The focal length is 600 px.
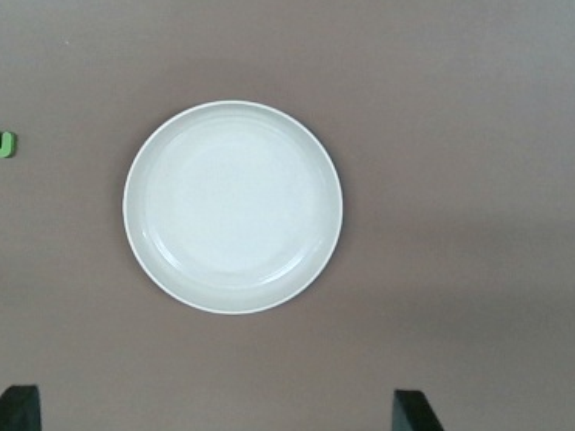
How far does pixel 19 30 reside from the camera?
0.519 meters

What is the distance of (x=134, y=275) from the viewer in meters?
0.578

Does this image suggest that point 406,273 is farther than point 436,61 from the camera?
Yes

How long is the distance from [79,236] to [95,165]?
7.1 centimetres

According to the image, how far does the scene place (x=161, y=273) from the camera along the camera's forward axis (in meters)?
0.564

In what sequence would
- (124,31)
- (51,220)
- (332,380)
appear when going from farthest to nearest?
(332,380), (51,220), (124,31)

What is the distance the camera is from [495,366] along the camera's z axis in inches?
24.30

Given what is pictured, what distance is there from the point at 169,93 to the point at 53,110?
10.8cm

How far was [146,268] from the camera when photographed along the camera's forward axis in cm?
55.6

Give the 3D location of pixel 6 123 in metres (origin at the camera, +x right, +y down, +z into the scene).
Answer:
(-0.259, -0.085, 0.538)

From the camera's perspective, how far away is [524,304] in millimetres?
603

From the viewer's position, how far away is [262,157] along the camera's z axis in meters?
0.551

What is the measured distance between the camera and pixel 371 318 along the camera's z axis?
0.599 m

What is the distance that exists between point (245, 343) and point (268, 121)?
0.221 meters

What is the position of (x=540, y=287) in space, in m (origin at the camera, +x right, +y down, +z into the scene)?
(0.246, 0.070, 0.600)

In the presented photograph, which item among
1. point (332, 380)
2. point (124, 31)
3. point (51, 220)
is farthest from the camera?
point (332, 380)

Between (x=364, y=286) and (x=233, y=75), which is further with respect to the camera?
(x=364, y=286)

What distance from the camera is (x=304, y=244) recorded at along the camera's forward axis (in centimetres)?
56.9

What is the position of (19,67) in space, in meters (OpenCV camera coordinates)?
(-0.244, -0.135, 0.527)

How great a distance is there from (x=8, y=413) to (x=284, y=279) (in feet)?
1.460

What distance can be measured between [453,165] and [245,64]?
0.215 meters

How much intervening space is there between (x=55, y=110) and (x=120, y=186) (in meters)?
0.091

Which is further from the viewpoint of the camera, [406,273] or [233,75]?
[406,273]
